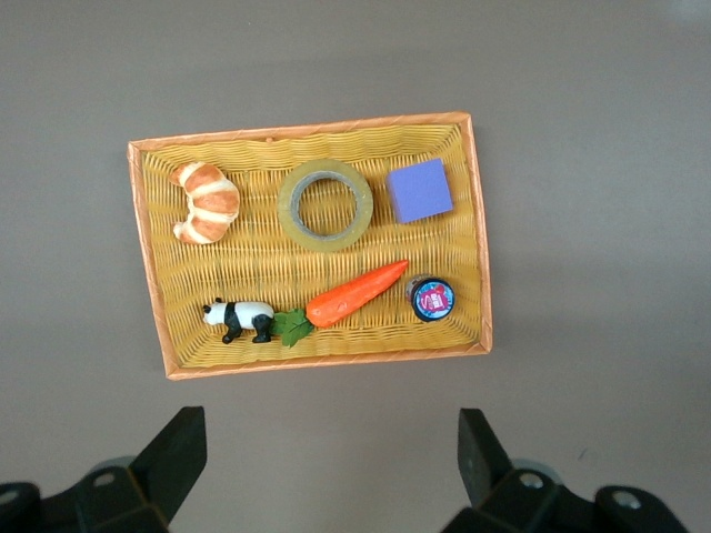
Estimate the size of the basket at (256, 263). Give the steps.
Real size ≈ 39.5 cm
Edges: (145, 261), (484, 231)
Size in the image = √((484 − 145)² + (261 − 231)²) = 340 px
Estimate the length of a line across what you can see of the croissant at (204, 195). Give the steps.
Real size ≈ 9.5 cm
Edges: (202, 163), (209, 242)
Size in the image = √((209 − 202)² + (242 − 163)²) = 79 px
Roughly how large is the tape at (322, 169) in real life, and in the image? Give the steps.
Real size ≈ 11.1 cm
Edges: (278, 205), (372, 205)
Size in the image = 372 − 278 = 94 px
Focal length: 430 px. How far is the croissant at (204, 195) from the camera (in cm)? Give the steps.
Depth = focal length × real size / size in the image = 430 × 9.5 / 79 = 51.7 cm
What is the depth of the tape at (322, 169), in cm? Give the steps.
Depth = focal length × real size / size in the image = 430 × 11.1 / 94 = 50.8 cm
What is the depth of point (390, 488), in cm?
59.4
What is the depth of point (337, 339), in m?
0.556
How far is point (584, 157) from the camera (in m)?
0.552
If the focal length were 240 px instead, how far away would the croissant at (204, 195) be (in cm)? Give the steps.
Depth = focal length × real size / size in the image = 240 × 9.5 / 79 = 28.9 cm
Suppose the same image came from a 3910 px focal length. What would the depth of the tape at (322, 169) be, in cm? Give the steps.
Depth = focal length × real size / size in the image = 3910 × 11.1 / 94 = 461.7 cm
